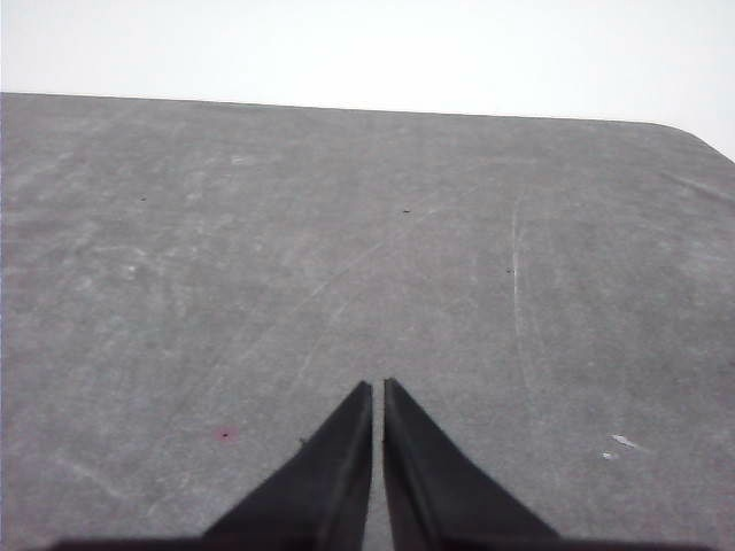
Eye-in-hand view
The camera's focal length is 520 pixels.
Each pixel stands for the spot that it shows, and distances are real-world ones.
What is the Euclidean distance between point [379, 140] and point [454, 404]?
39.4 cm

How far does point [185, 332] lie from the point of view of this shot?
30.6 cm

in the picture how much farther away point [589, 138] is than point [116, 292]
29.7 cm

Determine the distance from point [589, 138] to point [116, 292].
54.6 cm

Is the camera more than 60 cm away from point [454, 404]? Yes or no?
no

